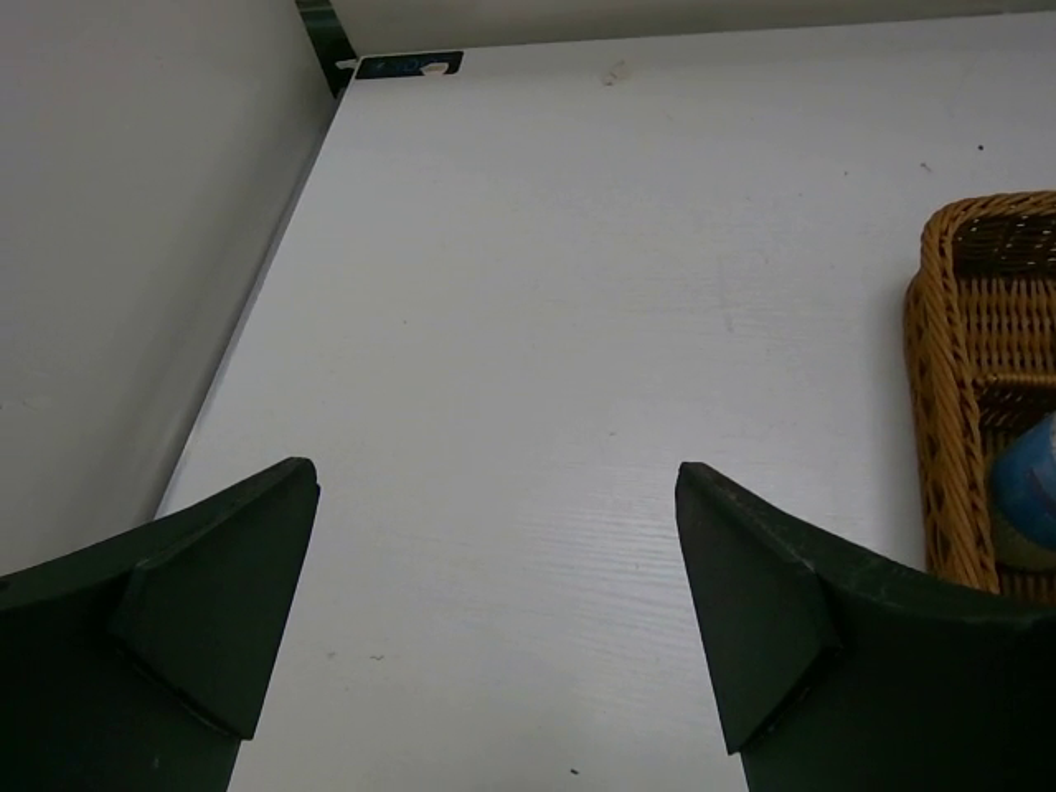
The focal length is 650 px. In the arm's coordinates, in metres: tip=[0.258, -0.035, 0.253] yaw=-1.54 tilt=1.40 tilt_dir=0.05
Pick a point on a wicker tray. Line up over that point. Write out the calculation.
Wicker tray: at (980, 297)
Going straight down, the gripper lands at: (573, 646)
Offset right in the picture ≈ 0.265 m
Offset up in the picture ≈ 0.198 m
Picture right, in the arm's axes = (cos(yaw), sin(yaw)) = (cos(-1.54), sin(-1.54)) = (0.031, -1.000)
Picture up, in the arm's axes = (-sin(yaw), cos(yaw)) = (1.000, 0.031)
Move = offset right · picture right + offset up · picture up = 0.265 · (0.031, -1.000) + 0.198 · (1.000, 0.031) = (0.206, -0.259) m
Goal = tip + move = (0.258, -0.035) + (0.206, -0.259) = (0.464, -0.294) m
Length of the move = √(0.206² + (-0.259)²) = 0.331 m
Lined up already (within 0.02 m)? 0.331 ≥ 0.02, so no
